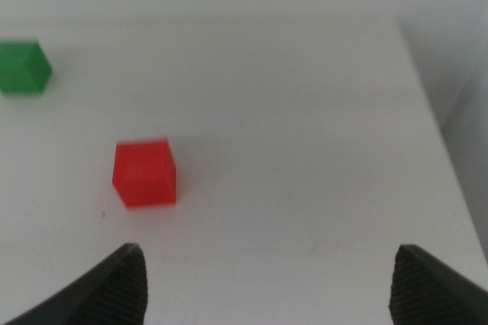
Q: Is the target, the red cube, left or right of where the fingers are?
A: Left.
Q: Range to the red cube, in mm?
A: Roughly 393 mm.
